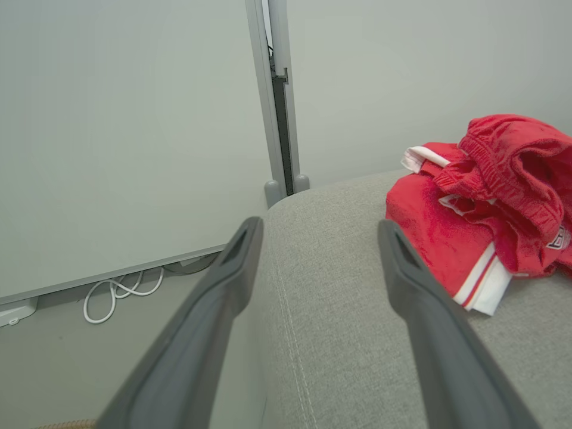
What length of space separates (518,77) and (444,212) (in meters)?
0.826

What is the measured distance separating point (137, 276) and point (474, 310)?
2.878 feet

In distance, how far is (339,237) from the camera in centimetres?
33.8

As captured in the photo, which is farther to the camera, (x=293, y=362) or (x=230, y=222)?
(x=230, y=222)

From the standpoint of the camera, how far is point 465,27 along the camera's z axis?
2.115ft

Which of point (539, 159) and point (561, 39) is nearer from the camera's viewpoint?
point (539, 159)

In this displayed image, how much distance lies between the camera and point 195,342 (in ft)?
0.219

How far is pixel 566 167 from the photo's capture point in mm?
184

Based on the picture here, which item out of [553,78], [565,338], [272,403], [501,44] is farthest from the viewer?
[553,78]

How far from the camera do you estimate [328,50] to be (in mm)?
622

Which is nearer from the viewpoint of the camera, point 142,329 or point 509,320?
point 509,320

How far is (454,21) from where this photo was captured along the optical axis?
633 millimetres

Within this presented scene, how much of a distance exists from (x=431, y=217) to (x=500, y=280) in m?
0.073

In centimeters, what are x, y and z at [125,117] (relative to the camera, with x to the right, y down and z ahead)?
(-32.0, -19.5, 61.3)

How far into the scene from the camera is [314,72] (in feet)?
2.101

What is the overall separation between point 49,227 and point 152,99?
0.377 meters

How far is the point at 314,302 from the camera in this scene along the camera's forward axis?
0.909ft

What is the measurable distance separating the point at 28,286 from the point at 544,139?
1.020 m

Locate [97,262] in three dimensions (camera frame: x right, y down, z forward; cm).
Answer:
(-46.4, 11.9, 76.6)

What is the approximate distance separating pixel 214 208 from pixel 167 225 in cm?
12.0

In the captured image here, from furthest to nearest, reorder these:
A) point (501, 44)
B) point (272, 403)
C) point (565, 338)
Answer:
point (501, 44), point (272, 403), point (565, 338)

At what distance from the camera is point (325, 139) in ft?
2.397

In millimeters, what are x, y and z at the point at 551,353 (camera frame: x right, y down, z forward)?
(191, 101, 182)
